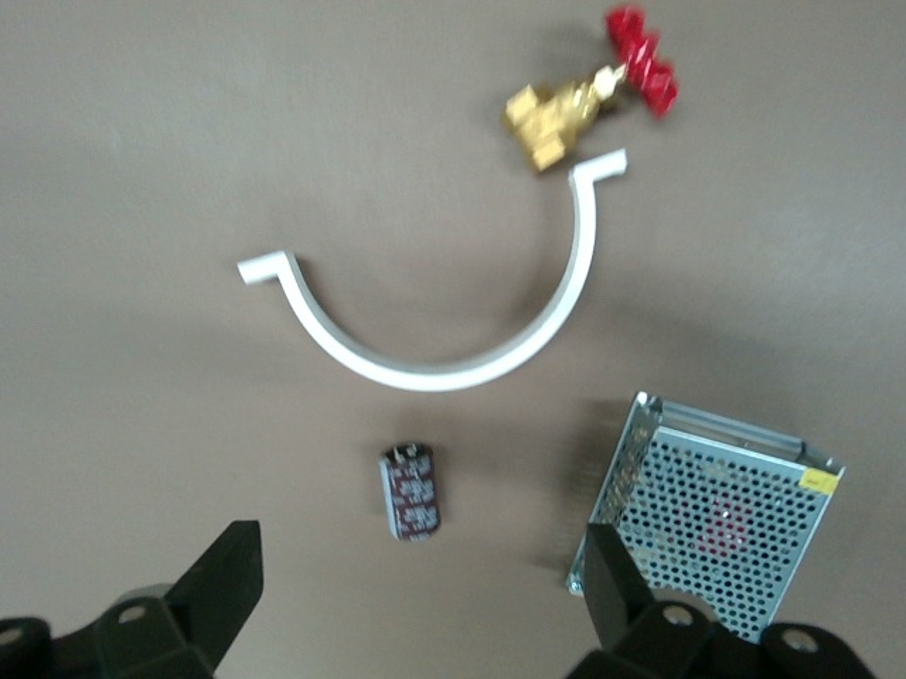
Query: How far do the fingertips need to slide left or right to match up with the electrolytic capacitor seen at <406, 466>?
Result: 1.7 cm left
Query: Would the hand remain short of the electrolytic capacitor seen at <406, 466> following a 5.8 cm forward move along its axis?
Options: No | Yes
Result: Yes
